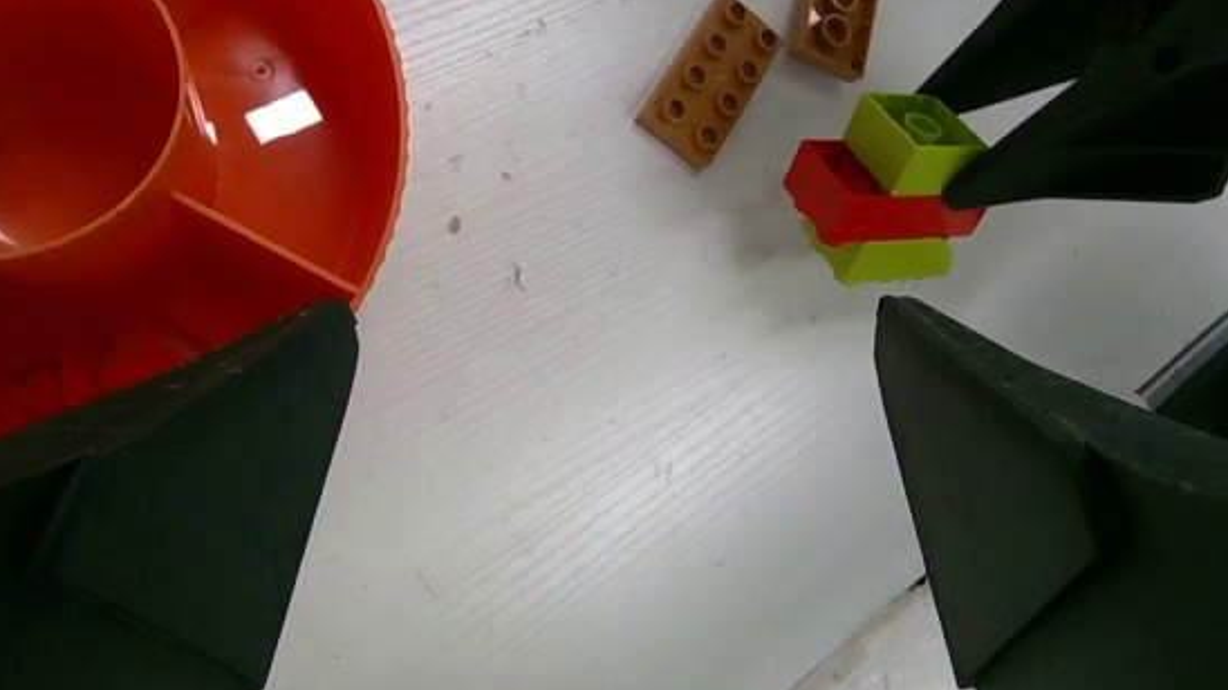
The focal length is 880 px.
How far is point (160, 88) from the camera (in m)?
0.227
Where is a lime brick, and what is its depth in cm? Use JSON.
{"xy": [913, 142], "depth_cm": 27.0}
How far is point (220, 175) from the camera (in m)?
0.244
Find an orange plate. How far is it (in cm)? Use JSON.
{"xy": [81, 164], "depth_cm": 23.2}
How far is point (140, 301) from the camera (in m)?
0.223
